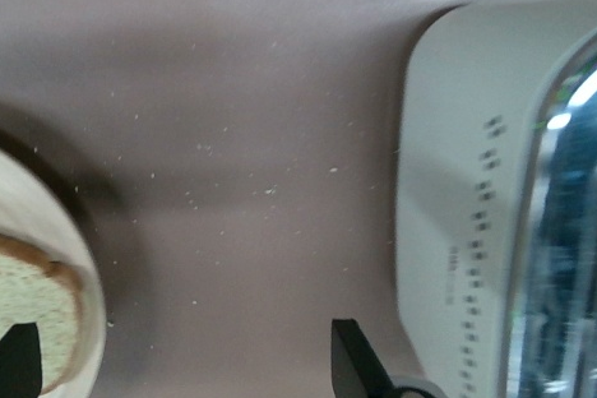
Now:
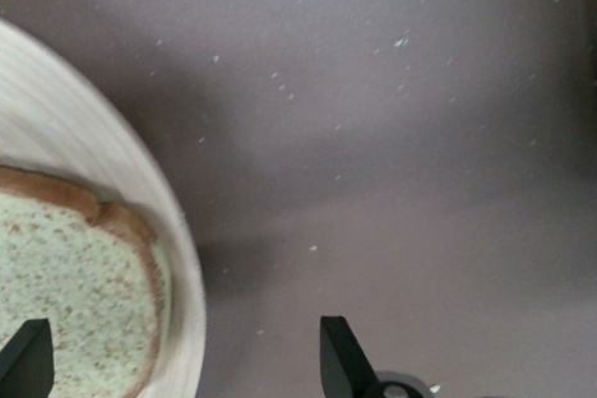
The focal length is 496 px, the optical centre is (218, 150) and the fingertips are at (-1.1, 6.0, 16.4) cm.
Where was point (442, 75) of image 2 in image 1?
[292, 216]
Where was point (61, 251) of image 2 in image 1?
[24, 290]
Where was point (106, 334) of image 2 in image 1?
[44, 344]
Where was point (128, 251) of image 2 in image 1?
[67, 294]
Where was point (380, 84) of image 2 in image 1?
[253, 213]
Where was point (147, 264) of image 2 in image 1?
[77, 302]
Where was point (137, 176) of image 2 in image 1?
[75, 248]
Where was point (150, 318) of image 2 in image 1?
[74, 335]
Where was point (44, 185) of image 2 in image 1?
[19, 248]
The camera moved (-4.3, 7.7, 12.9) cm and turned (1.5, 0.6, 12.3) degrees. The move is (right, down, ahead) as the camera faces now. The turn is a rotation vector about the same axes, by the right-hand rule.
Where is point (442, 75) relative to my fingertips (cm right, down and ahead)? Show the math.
In image 1: (292, 216)
Lens distortion: small
Without the rotation = (292, 216) rotated by (-1.5, -0.6, -12.3) degrees = (301, 212)
Disparity in x = 301 − 442 = -141 px
Pixels from centre = 301 − 218 = 83 px
Depth = (focal length × move right − pixels from centre × move ahead) ÷ disparity = (496 × (-4.3) − 83 × 12.9) ÷ (-141) = (-2132.8 − 1070.7) ÷ (-141) = -3203.5 ÷ (-141) = 22.7 cm
Right of the camera = (x − centre x) × depth ÷ focal length = (442 − 218) × 22.7 ÷ 496 = 10.3 cm
Down from the camera = (y − centre y) × depth ÷ focal length = (75 − 150) × 22.7 ÷ 496 = -3.4 cm
Offset = (right, down, depth) − fingertips = (10.3, -3.4, 22.7) − (-1.1, 6.0, 16.4) = (11.4, -9.4, 6.3) cm
Would closing now pinch that exact spot? no
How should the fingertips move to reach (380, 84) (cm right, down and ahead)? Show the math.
In image 1: (253, 213)
Lens distortion: small
Without the rotation = (253, 213) rotated by (-1.5, -0.6, -12.3) degrees = (262, 218)
Disparity in y = 218 − 84 = 134 px
Pixels from centre = 218 − 150 = 68 px
Depth = (focal length × move down − pixels from centre × move ahead) ÷ disparity = (496 × 7.7 − 68 × 12.9) ÷ 134 = (3819.2 − 877.2) ÷ 134 = 2942 ÷ 134 = 22.0 cm
Right of the camera = (x − centre x) × depth ÷ focal length = (380 − 218) × 22.0 ÷ 496 = 7.2 cm
Down from the camera = (y − centre y) × depth ÷ focal length = (84 − 150) × 22.0 ÷ 496 = -2.9 cm
Offset = (right, down, depth) − fingertips = (7.2, -2.9, 22.0) − (-1.1, 6.0, 16.4) = (8.3, -8.9, 5.6) cm
Would closing now pinch that exact spot? no
